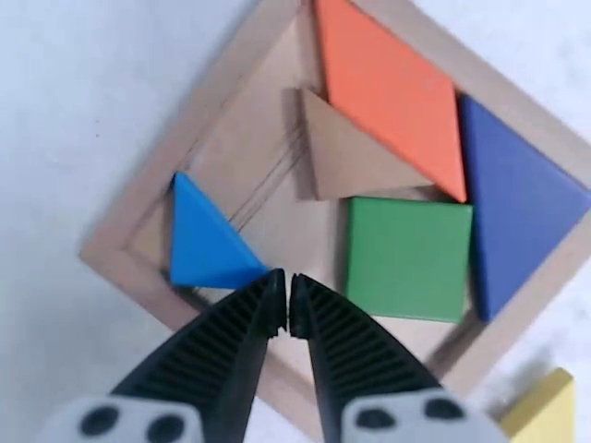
To grasp the green square, the gripper must open about 34 mm.
A string stretched from the green square seen at x=409, y=245 to the tan triangle seen at x=354, y=165 would measure 28 mm.
The photo places the tan triangle seen at x=354, y=165 at a depth of 122 mm.
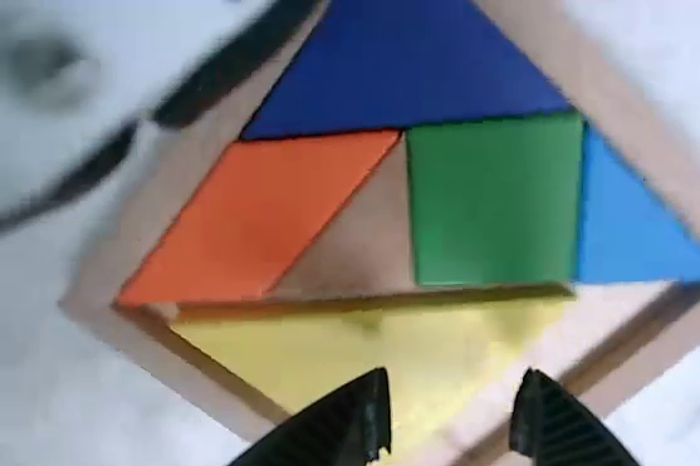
A string stretched from the green square seen at x=495, y=185 to the dark-blue triangle seen at x=383, y=63 would measure 37 mm.
The photo places the dark-blue triangle seen at x=383, y=63 at a depth of 126 mm.
